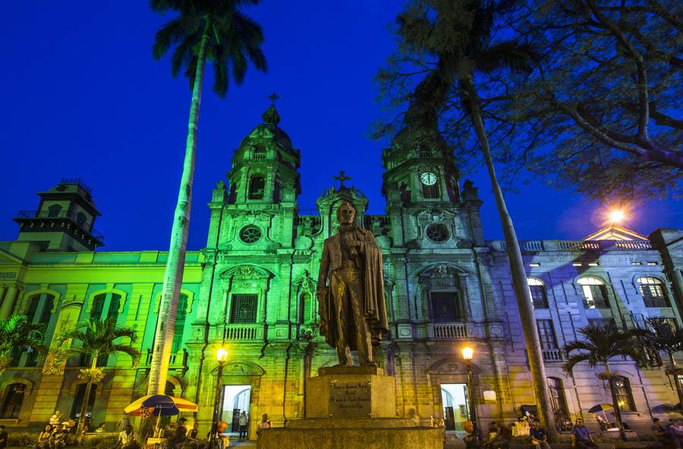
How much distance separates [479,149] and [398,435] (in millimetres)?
16726

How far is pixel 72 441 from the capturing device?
656 inches

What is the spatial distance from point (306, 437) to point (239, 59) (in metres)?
22.4

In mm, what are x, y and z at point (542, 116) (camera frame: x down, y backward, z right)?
(-3553, -12992, 6594)

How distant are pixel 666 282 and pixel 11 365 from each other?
131 ft

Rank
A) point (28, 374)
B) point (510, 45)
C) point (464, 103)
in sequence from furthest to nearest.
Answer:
point (28, 374), point (464, 103), point (510, 45)

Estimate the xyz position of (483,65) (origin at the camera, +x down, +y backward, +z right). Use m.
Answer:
(-7.27, -18.08, 6.50)

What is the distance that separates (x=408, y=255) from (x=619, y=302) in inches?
514

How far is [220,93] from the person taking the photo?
22.9m

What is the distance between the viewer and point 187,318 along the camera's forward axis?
23.9m

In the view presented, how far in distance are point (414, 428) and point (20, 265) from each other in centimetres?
2987

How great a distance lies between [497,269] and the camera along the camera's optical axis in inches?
977

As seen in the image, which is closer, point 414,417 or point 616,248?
point 414,417

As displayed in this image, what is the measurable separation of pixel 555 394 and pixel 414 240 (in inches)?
451

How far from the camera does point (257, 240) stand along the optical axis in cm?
2538

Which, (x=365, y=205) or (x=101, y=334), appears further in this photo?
(x=365, y=205)

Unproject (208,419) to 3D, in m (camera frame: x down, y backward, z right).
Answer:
(10.13, -20.58, -6.93)

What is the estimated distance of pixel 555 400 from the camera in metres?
21.8

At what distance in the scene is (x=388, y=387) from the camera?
604 cm

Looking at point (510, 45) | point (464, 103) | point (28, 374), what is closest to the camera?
point (510, 45)

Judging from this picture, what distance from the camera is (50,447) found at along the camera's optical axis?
48.5 ft

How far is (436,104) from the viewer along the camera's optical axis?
1939 cm

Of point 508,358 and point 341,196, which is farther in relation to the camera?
point 341,196
